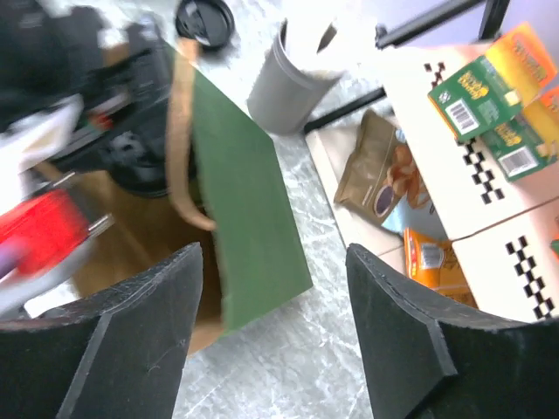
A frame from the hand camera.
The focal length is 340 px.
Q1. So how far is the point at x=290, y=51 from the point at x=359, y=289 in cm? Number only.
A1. 40.8

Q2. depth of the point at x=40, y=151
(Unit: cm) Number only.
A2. 12.0

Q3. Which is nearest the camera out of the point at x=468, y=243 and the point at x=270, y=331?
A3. point at x=468, y=243

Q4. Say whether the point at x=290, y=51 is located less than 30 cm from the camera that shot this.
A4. No.

